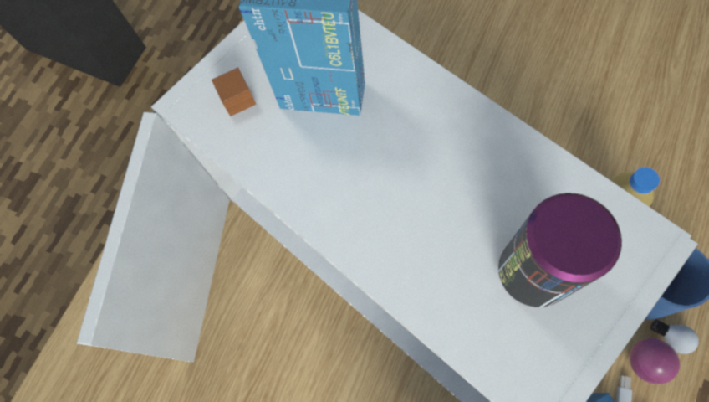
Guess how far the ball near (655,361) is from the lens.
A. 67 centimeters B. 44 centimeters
A
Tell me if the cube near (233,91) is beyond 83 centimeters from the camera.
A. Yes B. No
B
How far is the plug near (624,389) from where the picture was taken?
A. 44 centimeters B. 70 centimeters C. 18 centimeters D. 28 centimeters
B
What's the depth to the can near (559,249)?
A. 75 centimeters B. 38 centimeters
B
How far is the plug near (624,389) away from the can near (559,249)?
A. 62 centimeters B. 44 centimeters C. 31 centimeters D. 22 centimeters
B
